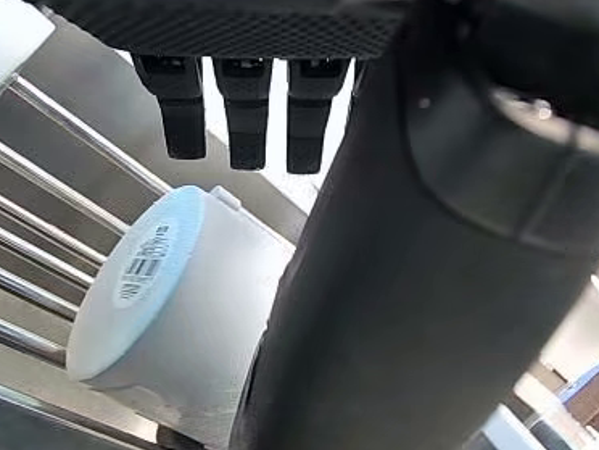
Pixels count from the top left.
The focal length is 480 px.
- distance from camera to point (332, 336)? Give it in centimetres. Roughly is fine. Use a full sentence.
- Relative to the camera, point (332, 336) sits at a depth of 7 cm.
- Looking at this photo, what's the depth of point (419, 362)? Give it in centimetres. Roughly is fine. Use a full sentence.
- In camera coordinates, point (419, 362) has a depth of 6 cm.
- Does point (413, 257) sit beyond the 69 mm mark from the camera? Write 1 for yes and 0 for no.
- 0
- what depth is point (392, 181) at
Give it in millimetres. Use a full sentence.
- Point (392, 181) sits 51 mm from the camera.
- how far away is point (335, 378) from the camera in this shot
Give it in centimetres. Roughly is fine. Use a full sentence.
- Point (335, 378) sits 7 cm from the camera.
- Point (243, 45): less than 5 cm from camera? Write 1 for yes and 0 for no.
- 0
